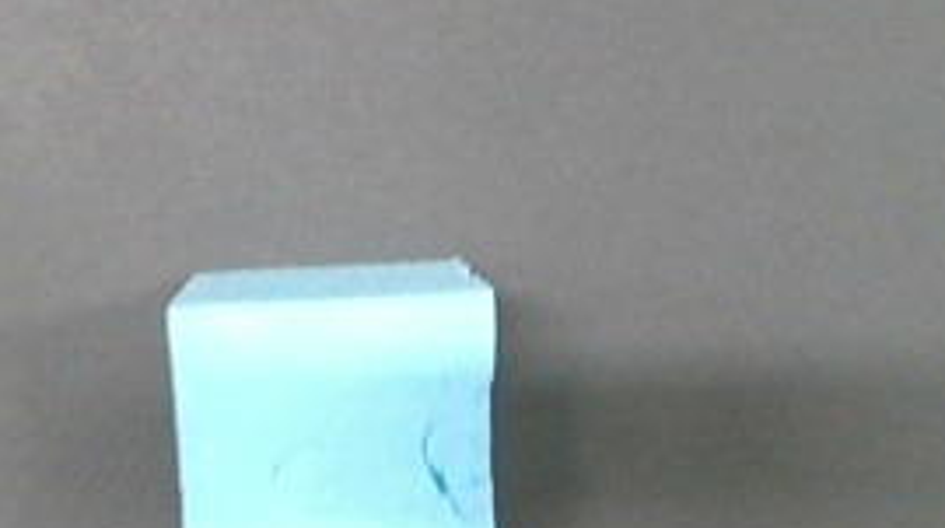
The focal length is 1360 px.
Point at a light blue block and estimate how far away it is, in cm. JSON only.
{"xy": [330, 386], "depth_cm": 23.0}
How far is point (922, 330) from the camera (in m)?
0.293
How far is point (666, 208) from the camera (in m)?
0.290
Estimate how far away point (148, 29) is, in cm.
28.4
